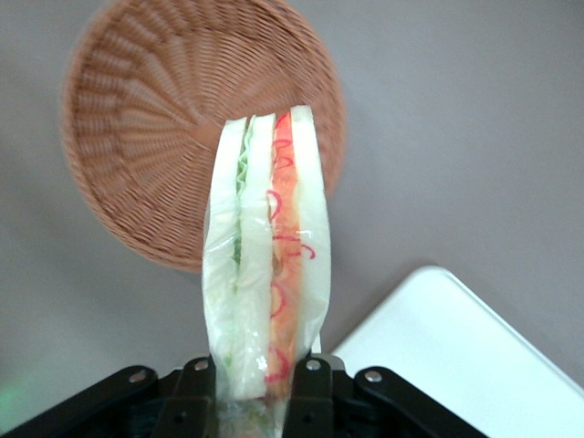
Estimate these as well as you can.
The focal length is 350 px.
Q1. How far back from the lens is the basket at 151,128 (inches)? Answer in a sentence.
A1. The z-distance from the camera to the basket at 151,128 is 16 inches.

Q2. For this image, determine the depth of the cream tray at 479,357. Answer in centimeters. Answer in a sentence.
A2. Along the camera's viewing axis, the cream tray at 479,357 is 43 centimeters out.

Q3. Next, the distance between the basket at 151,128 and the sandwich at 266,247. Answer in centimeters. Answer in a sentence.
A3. The Euclidean distance from the basket at 151,128 to the sandwich at 266,247 measures 34 centimeters.

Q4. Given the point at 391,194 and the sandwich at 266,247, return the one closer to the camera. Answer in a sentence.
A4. In the depth comparison of the point at 391,194 and the sandwich at 266,247, the closer one is the sandwich at 266,247.

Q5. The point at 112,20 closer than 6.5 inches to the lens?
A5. no

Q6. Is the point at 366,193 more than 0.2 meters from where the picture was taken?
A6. yes

